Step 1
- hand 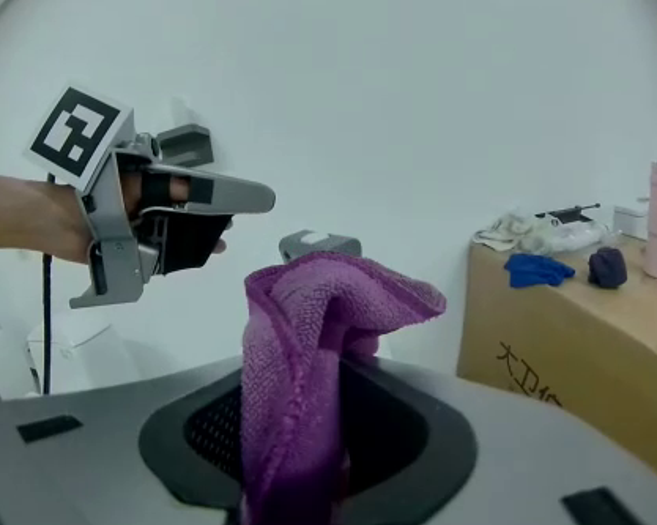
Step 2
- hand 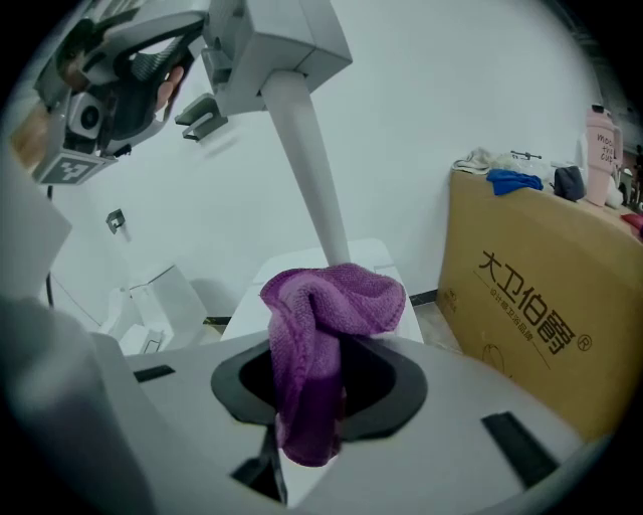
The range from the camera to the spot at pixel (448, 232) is 47.8cm.
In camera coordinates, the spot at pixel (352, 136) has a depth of 36.5cm.
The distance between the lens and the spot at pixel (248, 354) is 6.3cm.
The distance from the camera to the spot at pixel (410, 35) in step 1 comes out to 43.8cm.
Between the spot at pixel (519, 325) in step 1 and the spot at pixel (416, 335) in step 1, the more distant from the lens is the spot at pixel (416, 335) in step 1.
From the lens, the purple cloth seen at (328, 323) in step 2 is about 8.5cm away.
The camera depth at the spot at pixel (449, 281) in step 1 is 67.6cm.
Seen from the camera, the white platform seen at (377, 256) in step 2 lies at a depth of 39.0cm.
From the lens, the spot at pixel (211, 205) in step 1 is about 17.1cm away.
